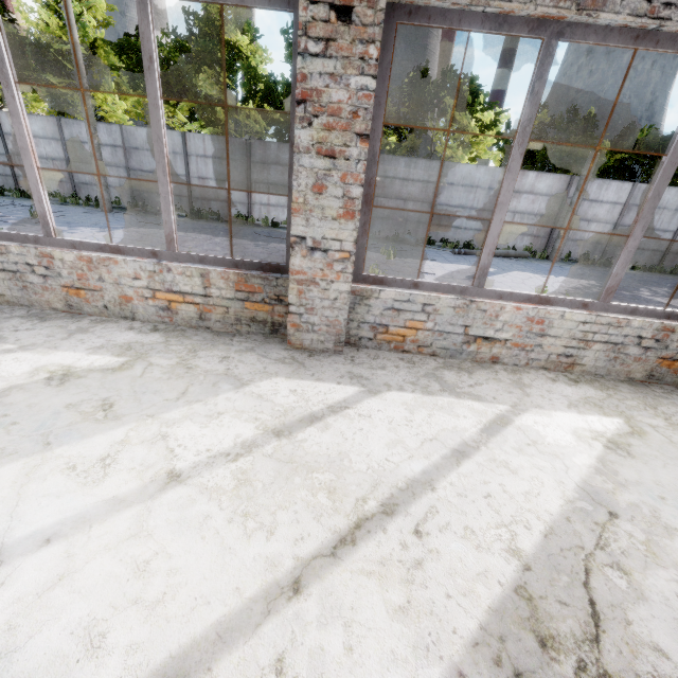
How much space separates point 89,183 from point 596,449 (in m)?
22.4

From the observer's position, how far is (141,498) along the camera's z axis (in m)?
1.89

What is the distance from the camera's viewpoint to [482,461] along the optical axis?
7.91ft

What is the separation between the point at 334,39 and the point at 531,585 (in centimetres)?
360

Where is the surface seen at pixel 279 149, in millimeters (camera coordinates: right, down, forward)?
(-2821, -8912, 15977)

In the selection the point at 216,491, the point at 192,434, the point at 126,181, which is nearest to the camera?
the point at 216,491

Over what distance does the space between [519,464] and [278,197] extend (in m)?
17.1

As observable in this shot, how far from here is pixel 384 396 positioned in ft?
9.80

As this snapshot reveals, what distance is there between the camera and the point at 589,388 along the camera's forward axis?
3484mm

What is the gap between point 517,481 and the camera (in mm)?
2277

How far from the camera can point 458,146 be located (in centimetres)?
1944

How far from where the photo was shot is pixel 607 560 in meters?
1.84

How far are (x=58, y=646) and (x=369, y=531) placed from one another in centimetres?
137

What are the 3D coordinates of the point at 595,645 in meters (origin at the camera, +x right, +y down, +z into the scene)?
(1.13, 1.35, 1.49)

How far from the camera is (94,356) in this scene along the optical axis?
309cm

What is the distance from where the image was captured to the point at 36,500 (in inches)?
71.6

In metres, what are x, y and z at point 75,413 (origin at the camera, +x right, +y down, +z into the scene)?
(-1.88, 0.53, 2.42)

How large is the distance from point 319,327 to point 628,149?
948 inches

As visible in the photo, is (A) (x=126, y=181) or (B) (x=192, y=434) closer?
(B) (x=192, y=434)

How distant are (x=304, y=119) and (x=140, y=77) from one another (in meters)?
22.9

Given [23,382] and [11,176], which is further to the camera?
[11,176]

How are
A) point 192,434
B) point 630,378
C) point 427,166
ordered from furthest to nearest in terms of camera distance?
point 427,166 > point 630,378 > point 192,434

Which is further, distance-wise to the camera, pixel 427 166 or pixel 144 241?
pixel 427 166
